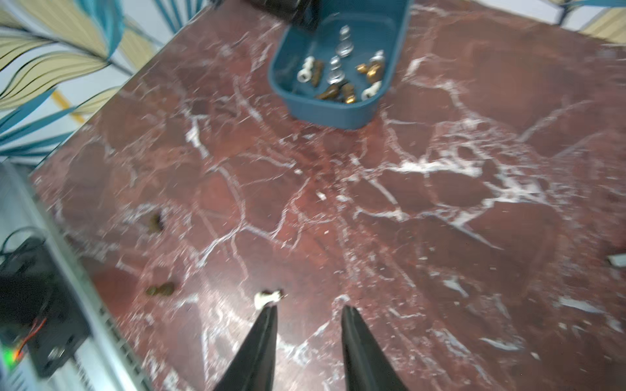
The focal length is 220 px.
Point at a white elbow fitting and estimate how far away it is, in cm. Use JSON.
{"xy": [305, 74], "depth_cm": 35.9}
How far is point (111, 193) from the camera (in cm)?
36.8
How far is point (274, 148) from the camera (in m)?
0.343
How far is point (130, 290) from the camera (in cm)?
30.7
